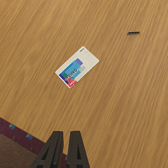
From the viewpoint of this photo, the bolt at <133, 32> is 34.4 centimetres away.
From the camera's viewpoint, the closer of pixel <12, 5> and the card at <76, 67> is the card at <76, 67>.
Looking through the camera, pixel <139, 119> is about 29.7 centimetres away.
